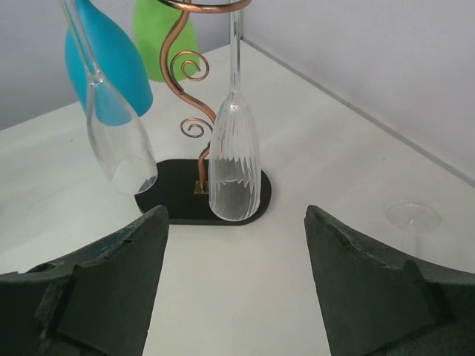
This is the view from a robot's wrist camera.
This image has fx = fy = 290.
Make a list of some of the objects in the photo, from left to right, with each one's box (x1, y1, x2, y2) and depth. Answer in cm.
- clear wine glass: [61, 0, 157, 194]; 27.2 cm
- blue glass: [65, 0, 153, 116]; 28.3 cm
- green glass: [133, 0, 200, 82]; 33.1 cm
- clear wine glass: [386, 202, 442, 255]; 46.0 cm

